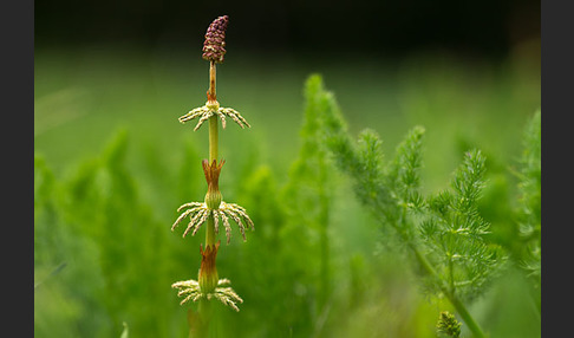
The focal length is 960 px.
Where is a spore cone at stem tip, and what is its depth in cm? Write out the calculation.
Location: (215, 40)
Edge pixels: (212, 60), (222, 15)
Apparent span = √((222 - 212)² + (60 - 15)²) = 46 px
True span ≈ 2.2 cm
Distance from the camera = focal length · true span / apparent span = 960 · 2.2 / 46 = 45.9 cm
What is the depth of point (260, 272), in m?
0.68
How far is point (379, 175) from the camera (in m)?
0.56
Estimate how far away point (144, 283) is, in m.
0.68
